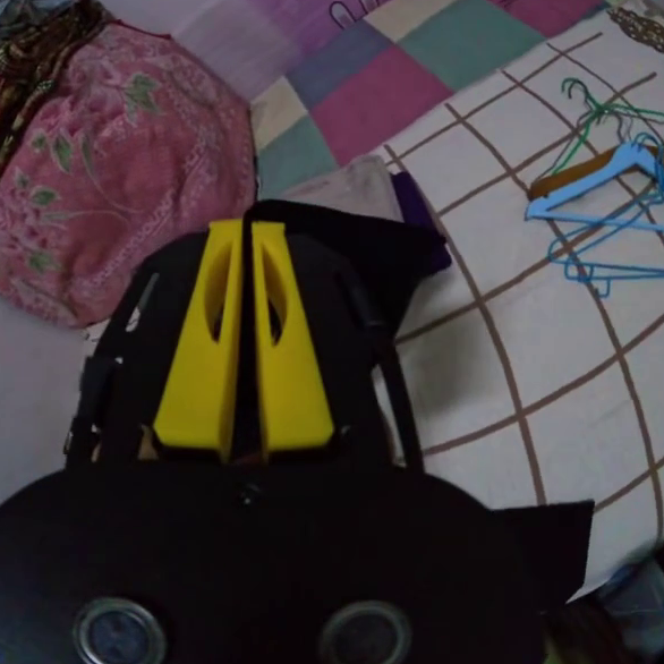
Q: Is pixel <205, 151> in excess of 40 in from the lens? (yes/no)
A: No
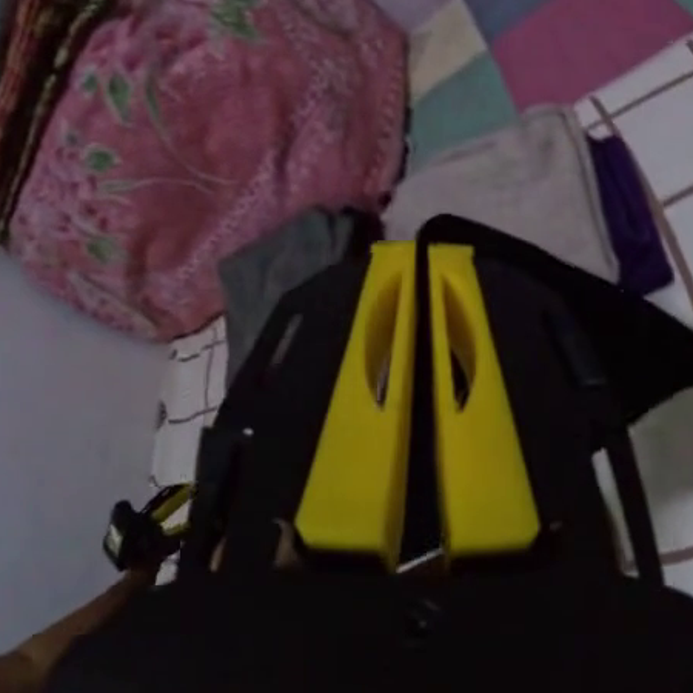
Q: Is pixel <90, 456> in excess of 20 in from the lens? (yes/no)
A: Yes
